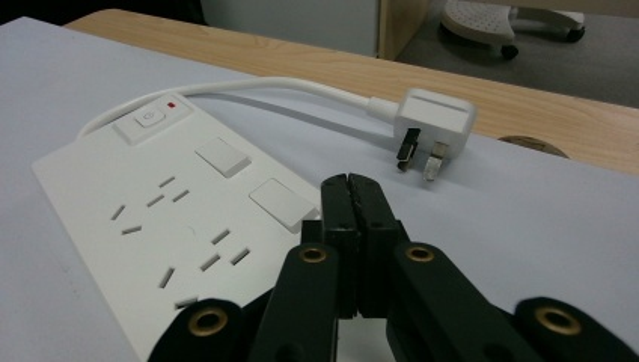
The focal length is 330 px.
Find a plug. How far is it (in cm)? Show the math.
Pixel: (436, 116)
Opposite edges: (395, 121), (463, 146)
Span in pixels = sqrt((463 - 395)^2 + (146 - 121)^2) = 72 px
True span ≈ 3.5 cm
Distance from the camera = focal length * true span / span in pixels = 330 * 3.5 / 72 = 16.0 cm
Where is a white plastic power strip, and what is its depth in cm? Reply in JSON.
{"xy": [183, 208], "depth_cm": 13.7}
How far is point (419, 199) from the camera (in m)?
0.162
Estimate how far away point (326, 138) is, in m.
0.199
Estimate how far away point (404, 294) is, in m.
0.066
